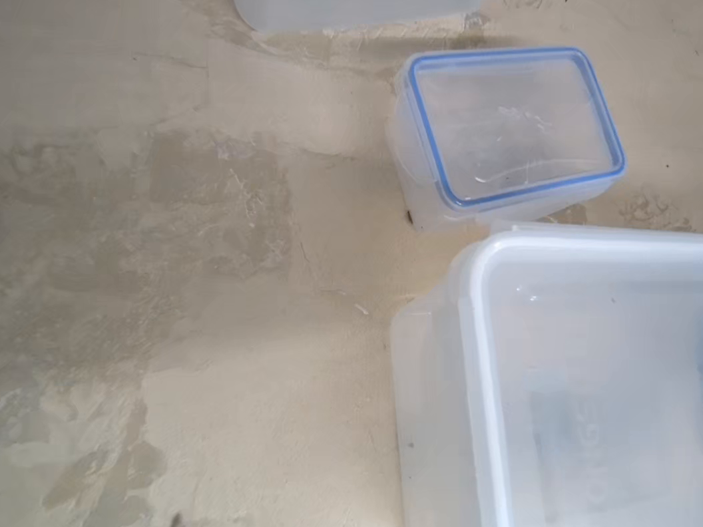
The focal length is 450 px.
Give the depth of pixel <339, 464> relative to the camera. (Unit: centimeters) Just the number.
23.1
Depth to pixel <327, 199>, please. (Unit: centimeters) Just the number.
27.2
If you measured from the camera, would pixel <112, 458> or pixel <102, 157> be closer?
pixel <112, 458>
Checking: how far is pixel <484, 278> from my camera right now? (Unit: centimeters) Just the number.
15.7
